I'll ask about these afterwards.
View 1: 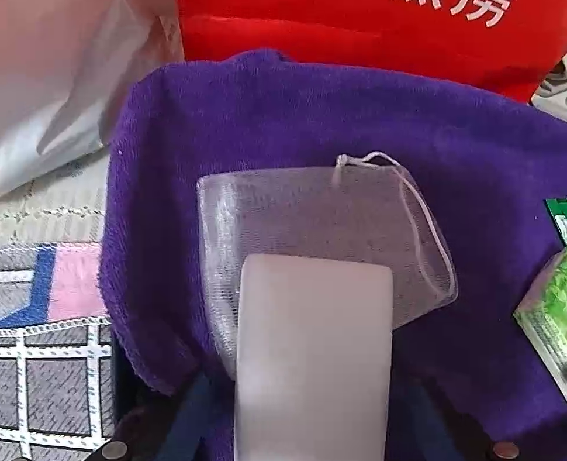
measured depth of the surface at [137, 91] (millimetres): 148
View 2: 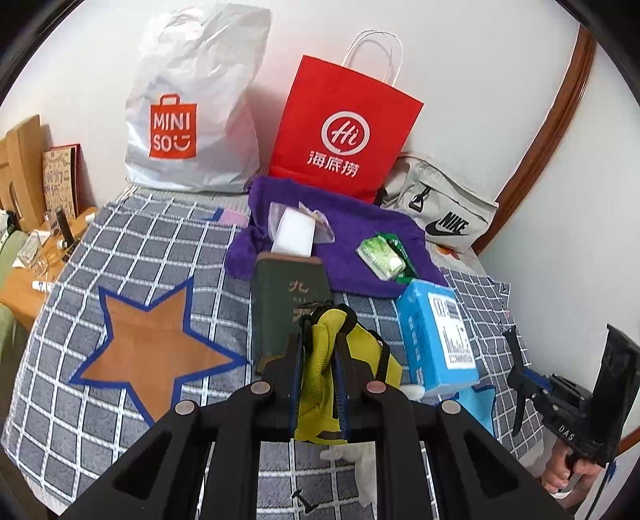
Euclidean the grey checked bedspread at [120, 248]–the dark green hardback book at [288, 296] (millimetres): 250
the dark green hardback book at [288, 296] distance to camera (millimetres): 236
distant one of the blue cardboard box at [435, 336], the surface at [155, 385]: blue cardboard box at [435, 336]
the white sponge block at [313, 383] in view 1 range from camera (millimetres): 100
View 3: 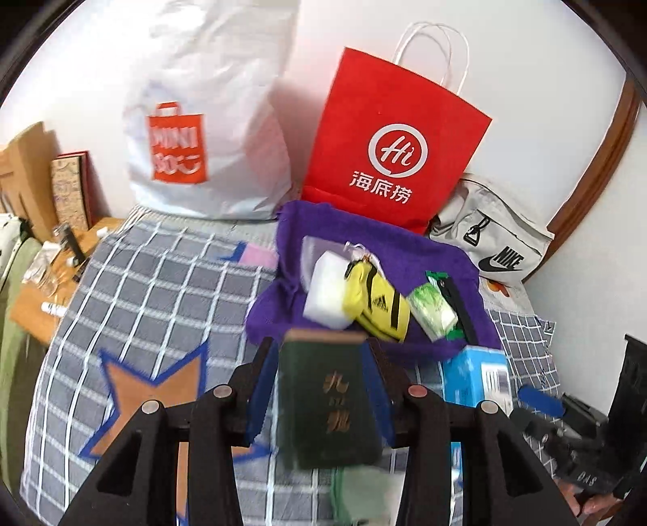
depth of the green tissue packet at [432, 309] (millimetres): 311
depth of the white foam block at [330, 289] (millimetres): 270
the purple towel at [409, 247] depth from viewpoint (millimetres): 401
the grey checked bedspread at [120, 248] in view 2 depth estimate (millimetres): 258
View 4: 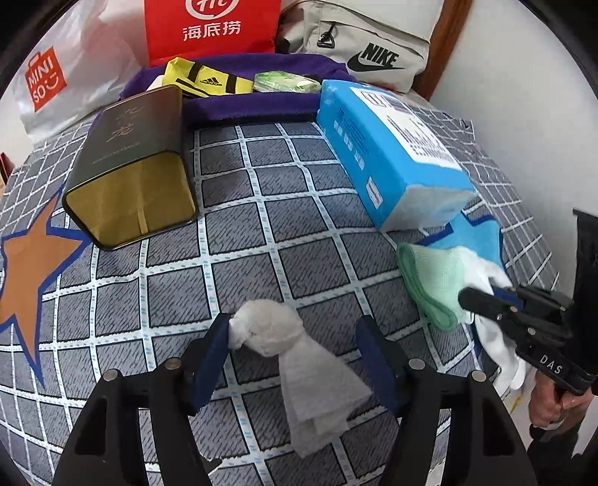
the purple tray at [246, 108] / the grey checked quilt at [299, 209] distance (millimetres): 125
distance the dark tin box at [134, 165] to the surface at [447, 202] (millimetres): 202
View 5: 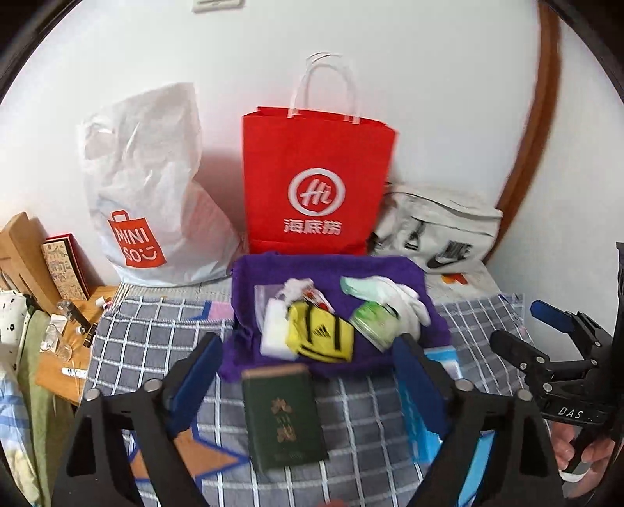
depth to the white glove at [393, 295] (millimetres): 370
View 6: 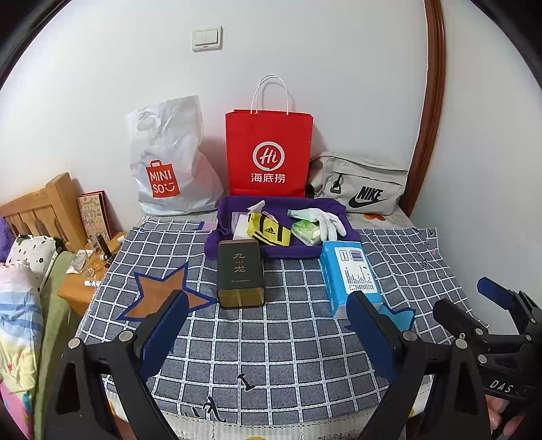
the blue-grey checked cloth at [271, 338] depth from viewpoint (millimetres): 314
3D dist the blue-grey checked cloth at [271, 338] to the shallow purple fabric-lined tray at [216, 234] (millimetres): 253
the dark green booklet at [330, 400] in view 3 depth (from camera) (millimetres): 178
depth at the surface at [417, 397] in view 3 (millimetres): 74
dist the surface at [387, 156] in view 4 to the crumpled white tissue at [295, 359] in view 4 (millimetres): 132
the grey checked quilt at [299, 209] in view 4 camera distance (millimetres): 161
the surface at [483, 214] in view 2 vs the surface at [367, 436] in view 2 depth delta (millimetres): 459
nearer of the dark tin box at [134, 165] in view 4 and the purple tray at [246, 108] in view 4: dark tin box
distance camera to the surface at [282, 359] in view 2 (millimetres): 97
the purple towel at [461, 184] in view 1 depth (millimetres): 185
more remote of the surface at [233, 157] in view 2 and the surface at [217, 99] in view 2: surface at [233, 157] in view 2
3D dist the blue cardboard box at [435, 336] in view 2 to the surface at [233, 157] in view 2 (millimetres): 392
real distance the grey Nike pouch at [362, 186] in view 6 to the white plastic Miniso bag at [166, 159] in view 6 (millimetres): 547
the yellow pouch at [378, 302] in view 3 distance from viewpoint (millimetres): 284
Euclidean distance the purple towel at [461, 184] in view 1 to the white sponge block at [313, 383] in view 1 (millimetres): 145
